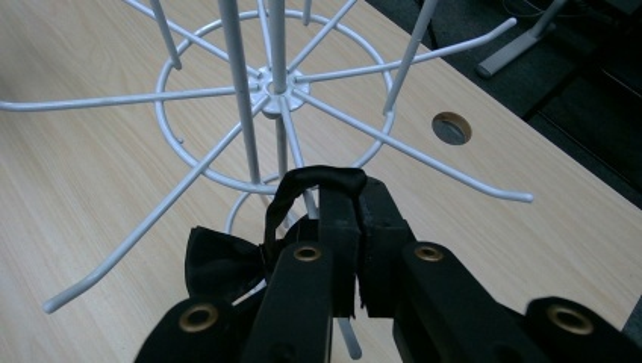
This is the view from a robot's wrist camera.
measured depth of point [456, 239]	333 mm
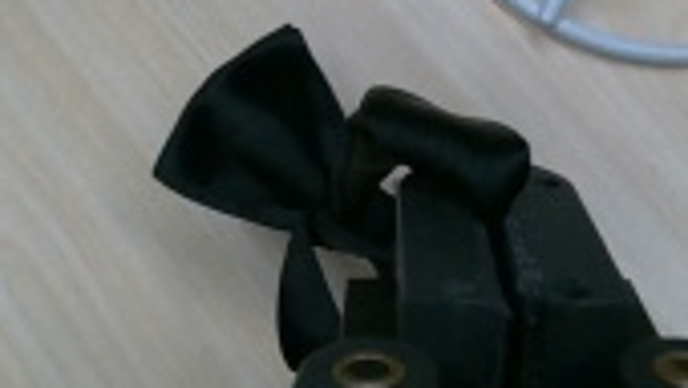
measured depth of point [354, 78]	249 mm
